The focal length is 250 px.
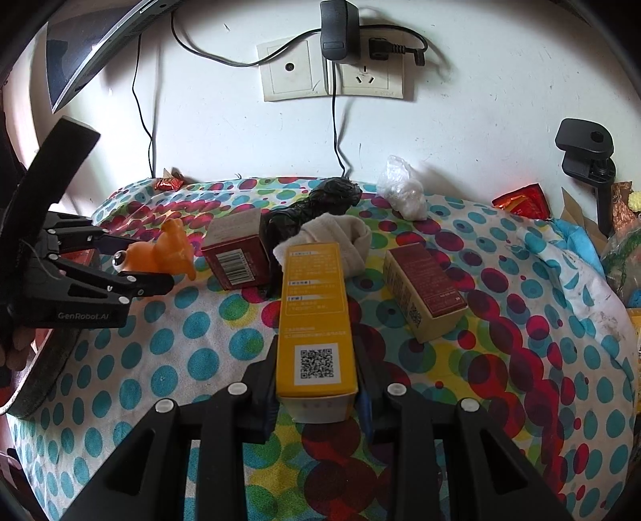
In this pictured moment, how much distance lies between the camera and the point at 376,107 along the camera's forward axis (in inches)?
8.90

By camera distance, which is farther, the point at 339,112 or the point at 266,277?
the point at 339,112

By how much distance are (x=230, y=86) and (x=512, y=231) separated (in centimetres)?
39.9

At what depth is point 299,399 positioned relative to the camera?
81 mm

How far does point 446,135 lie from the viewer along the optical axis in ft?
0.727

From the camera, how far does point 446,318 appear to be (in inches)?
4.89

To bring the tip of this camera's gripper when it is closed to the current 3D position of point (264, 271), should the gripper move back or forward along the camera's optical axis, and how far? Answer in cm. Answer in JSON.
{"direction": "forward", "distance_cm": 4.9}

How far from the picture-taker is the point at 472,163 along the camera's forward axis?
231 mm

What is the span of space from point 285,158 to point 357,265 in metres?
0.224

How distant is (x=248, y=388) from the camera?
7.7 centimetres

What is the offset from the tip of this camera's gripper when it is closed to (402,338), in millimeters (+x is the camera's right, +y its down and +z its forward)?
(54, 3, 17)

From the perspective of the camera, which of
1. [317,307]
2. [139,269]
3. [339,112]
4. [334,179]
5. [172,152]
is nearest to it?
[317,307]

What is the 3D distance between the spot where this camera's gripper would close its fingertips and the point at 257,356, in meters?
0.044

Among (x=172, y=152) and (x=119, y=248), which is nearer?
(x=119, y=248)

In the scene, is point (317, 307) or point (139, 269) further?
point (139, 269)

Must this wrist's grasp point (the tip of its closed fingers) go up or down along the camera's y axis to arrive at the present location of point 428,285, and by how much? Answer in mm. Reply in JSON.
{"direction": "up", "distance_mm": 32}

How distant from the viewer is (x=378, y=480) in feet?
0.289

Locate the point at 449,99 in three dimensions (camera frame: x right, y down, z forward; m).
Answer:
(0.147, -0.196, 0.189)

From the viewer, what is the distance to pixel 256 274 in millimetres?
179

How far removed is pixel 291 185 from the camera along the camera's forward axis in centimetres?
30.5

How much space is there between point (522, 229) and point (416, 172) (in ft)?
0.485

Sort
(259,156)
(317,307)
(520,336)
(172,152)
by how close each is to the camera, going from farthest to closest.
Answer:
(172,152)
(259,156)
(520,336)
(317,307)

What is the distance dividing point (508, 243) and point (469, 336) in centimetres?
13.9

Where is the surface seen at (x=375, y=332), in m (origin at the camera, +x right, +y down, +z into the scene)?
(0.038, 0.035, 0.152)

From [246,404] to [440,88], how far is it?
0.315 metres

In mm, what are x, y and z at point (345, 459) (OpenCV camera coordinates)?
(15, 92, 99)

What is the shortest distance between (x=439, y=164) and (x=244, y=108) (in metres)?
0.262
